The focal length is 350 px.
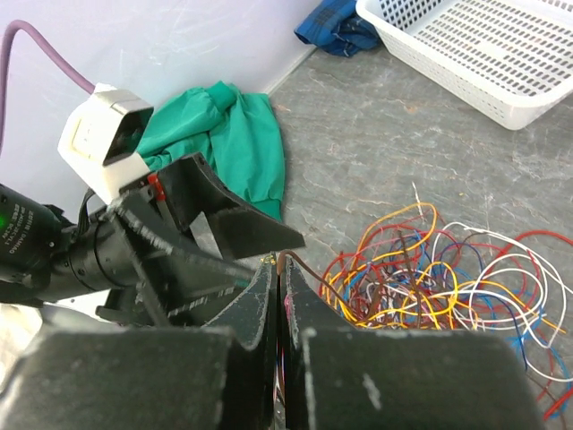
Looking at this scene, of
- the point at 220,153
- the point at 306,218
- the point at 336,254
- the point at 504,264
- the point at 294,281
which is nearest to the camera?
the point at 294,281

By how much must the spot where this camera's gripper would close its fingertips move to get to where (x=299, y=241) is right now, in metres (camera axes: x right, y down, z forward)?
(0.015, 0.001, 0.153)

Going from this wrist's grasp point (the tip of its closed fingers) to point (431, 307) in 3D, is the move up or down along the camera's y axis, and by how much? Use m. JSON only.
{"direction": "down", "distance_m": 0.090}

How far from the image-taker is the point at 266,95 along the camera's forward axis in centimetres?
67.5

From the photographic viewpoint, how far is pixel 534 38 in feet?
1.72

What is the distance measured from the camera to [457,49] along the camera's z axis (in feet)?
1.88

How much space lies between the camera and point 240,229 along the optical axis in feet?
1.00

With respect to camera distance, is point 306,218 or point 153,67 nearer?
point 306,218

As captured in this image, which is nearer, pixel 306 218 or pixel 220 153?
pixel 306 218

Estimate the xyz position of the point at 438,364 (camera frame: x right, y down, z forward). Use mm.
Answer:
(14, 13, 32)

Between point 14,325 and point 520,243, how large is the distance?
836mm

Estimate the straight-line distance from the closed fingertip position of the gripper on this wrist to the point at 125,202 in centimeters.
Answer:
10.2

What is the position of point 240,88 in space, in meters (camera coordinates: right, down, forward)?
(-0.094, -0.269, 0.736)

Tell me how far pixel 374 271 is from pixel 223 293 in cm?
29.9

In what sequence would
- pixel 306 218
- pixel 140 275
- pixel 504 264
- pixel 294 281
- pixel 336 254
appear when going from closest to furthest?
pixel 294 281
pixel 140 275
pixel 504 264
pixel 336 254
pixel 306 218

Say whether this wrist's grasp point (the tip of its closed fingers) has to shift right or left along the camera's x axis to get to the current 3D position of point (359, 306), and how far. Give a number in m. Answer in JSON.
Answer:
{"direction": "right", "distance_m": 0.099}

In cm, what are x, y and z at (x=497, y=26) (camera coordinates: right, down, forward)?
(34.5, -30.7, 56.2)

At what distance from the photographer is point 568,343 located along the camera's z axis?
361 millimetres

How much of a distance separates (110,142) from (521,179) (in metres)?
0.48

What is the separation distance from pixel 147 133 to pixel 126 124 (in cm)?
44.4

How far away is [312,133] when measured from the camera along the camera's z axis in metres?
0.61

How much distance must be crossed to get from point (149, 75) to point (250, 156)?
241mm

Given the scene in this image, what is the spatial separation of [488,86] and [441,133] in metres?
0.12

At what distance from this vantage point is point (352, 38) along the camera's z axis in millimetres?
632

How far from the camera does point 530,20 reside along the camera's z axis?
1.782 ft

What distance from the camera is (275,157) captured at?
57.7 centimetres

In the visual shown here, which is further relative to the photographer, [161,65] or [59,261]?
[161,65]
